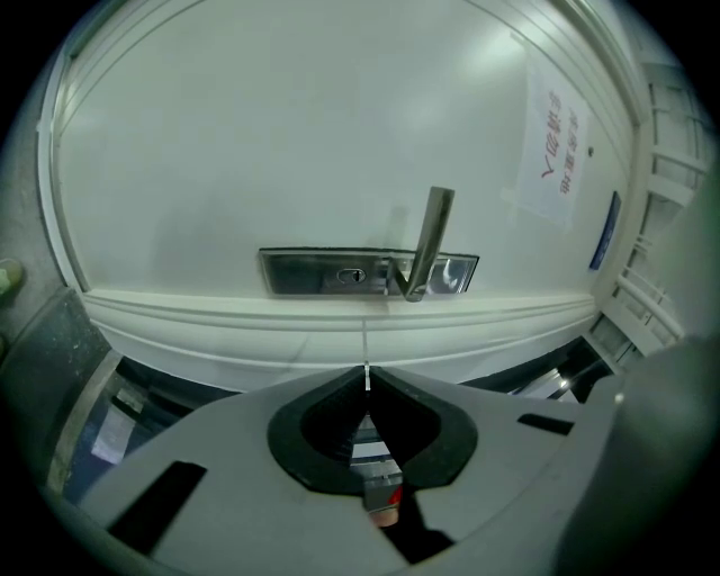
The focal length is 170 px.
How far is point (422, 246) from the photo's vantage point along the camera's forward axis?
6.51 inches

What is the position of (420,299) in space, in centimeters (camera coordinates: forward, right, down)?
(19.9, 7.0, 1.6)

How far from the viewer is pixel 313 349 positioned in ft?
0.795

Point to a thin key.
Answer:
(367, 378)

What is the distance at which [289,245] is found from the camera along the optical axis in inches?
8.04

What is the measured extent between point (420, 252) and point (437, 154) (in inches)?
4.89

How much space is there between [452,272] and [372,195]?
0.168 meters

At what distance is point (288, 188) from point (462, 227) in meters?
0.233

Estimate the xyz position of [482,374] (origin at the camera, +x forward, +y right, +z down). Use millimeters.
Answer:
(423, 365, 268)

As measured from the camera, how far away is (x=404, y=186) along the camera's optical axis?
0.181 m

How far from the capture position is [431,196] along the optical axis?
14.5 centimetres

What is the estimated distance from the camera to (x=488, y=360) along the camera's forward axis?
1.249ft

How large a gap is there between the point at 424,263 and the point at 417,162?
12.1 cm

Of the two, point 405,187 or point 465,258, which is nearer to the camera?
point 405,187

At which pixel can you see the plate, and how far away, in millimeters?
(327, 273), 221 millimeters

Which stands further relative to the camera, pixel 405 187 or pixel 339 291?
pixel 339 291

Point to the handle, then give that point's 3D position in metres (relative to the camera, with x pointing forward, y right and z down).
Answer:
(428, 242), at (0.159, 0.065, -0.044)

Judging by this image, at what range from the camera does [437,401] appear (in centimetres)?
6.2

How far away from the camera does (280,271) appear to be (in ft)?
0.693
